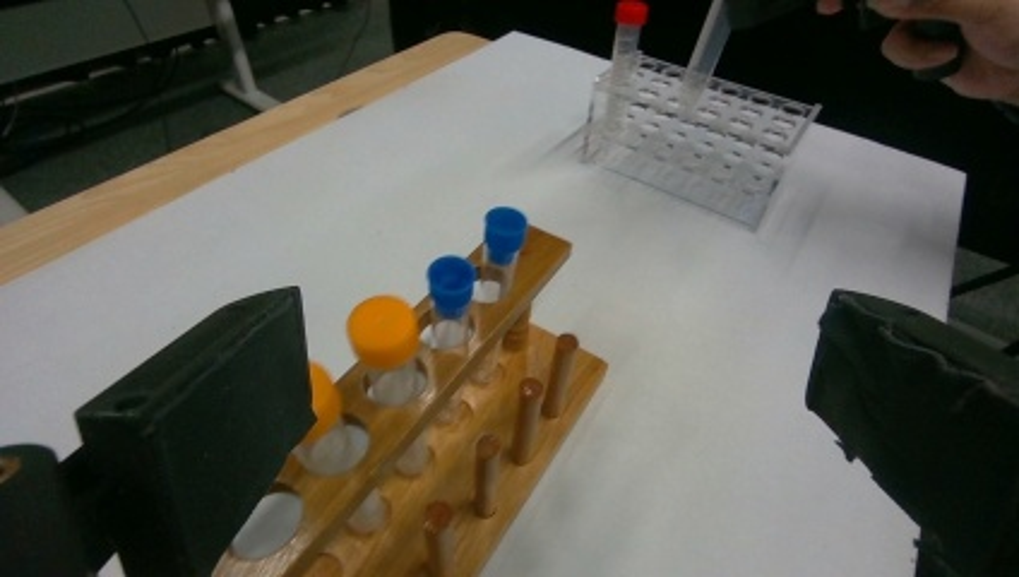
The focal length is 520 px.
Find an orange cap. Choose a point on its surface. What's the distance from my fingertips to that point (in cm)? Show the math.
Where the fingertips would meet: at (553, 324), depth ≈ 11.4 cm
Orange cap: at (380, 320), depth ≈ 15.6 cm
Forward = object depth - fingertip depth = 15.6 - 11.4 = 4.2 cm
Right of the fingertips ≈ -4.8 cm
Down from the fingertips ≈ 0.2 cm
Total distance = √(forward² + right² + down²) = √(4.2² + (-4.8)² + 0.2²) = 6.4 cm
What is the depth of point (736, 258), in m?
0.375
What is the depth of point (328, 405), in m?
0.139
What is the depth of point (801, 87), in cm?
93.9
